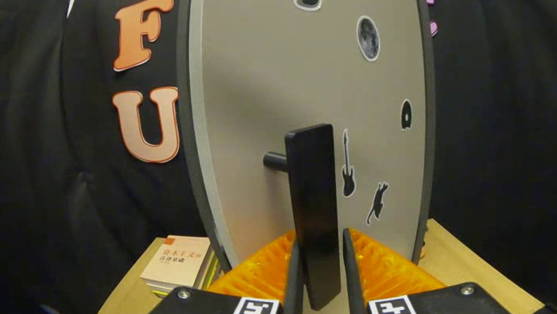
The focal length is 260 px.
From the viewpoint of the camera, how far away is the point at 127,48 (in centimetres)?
78.5

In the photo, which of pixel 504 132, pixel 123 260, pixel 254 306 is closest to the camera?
pixel 254 306

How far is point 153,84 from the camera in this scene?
0.81 meters

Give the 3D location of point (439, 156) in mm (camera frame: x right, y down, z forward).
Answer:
(617, 14, 882)

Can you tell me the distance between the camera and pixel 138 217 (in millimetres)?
985

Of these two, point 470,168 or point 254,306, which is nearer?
point 254,306

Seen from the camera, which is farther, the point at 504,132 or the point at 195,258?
the point at 504,132

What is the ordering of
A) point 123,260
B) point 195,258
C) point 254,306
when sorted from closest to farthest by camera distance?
point 254,306
point 195,258
point 123,260

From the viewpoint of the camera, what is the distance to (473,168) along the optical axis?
0.88m

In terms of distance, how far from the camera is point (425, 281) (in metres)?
0.08

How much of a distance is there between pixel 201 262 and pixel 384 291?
26.28 inches

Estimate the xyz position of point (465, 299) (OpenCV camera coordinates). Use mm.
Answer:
(57, 59, 59)

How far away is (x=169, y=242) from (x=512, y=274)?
57.47 inches

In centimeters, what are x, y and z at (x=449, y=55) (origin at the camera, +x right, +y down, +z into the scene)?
(65.3, -43.6, 78.6)

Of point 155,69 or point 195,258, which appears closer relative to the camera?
point 195,258

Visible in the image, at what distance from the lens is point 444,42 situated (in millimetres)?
774

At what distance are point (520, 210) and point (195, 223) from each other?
1.35 metres

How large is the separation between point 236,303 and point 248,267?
0.03 meters

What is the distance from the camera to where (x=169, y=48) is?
778 millimetres

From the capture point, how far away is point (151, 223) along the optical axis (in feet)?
3.26

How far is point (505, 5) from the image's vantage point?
598mm

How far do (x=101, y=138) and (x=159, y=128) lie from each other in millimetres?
306

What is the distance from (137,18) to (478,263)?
4.732 ft
